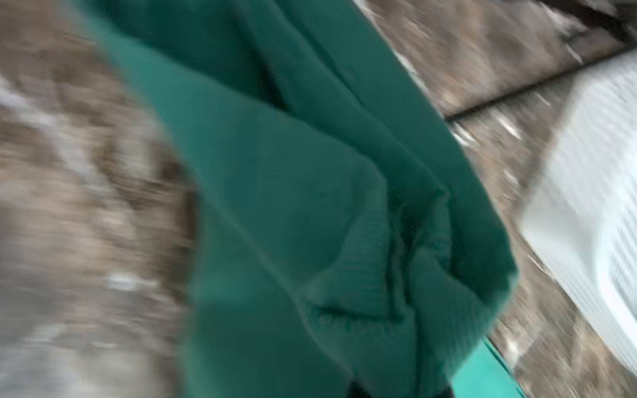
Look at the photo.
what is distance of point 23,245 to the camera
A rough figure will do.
0.22 meters
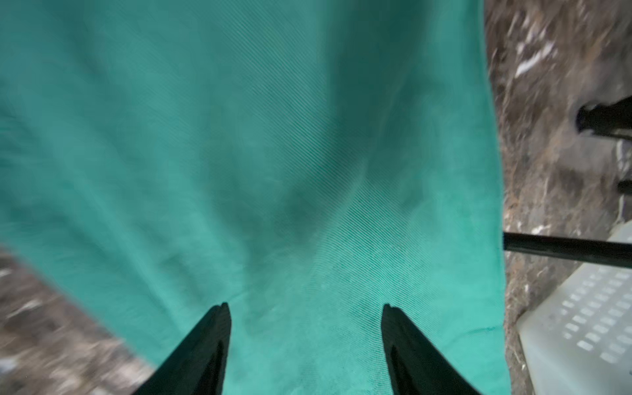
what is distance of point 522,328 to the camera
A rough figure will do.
0.24 meters
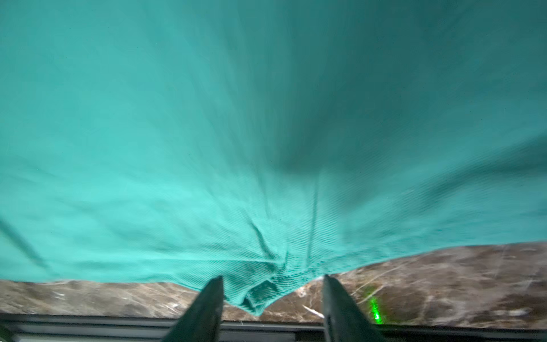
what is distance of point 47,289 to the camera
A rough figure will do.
0.22 meters
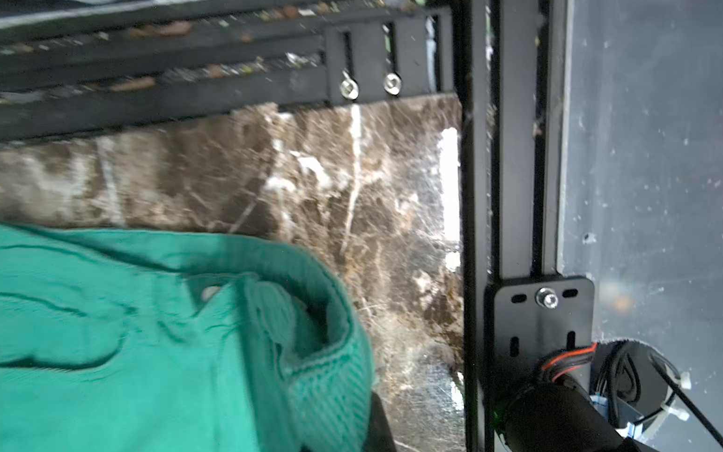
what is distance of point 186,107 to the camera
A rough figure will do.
0.21 meters
